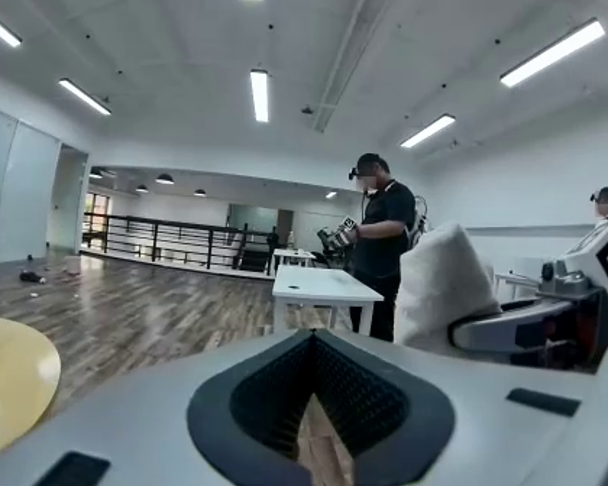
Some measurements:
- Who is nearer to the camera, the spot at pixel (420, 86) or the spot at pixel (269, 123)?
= spot at pixel (420, 86)
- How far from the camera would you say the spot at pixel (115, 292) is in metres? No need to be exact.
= 2.4
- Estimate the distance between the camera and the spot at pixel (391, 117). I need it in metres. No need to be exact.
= 3.6
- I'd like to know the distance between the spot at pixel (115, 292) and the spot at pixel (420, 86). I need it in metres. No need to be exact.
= 5.3
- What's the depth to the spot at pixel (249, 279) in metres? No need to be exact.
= 4.4
